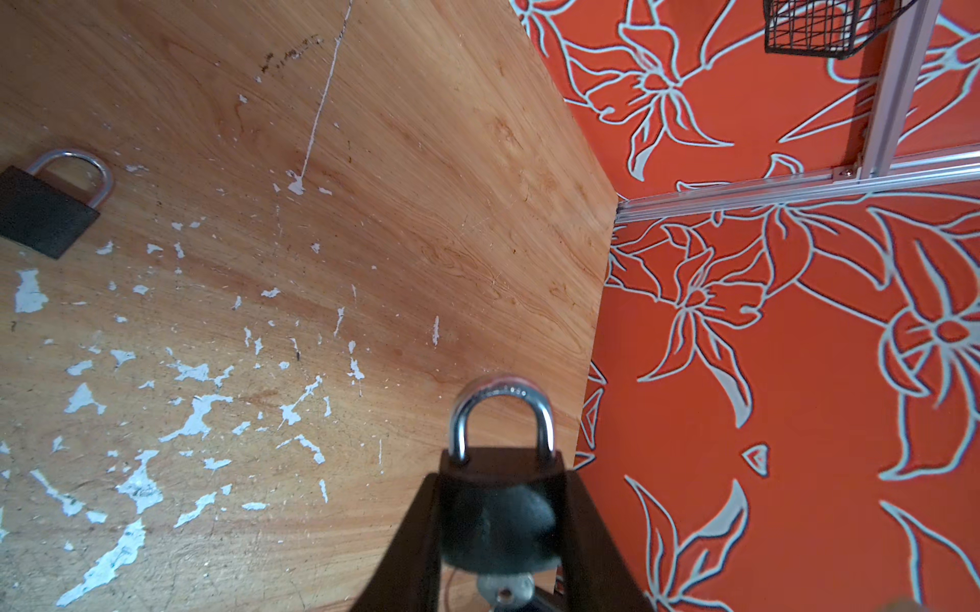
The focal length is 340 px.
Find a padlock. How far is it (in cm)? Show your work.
Location: (501, 487)
Edges: (501, 376), (501, 575)
Span in the image = 575 − 376 = 199 px
Physical span ≈ 4.5 cm
Distance = focal length × physical span / span in the image = 340 × 4.5 / 199 = 7.7 cm
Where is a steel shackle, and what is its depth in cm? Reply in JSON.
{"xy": [491, 385], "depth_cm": 8.3}
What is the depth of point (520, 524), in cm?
8.0
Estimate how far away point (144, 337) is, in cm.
19.7
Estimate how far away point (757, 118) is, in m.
0.54
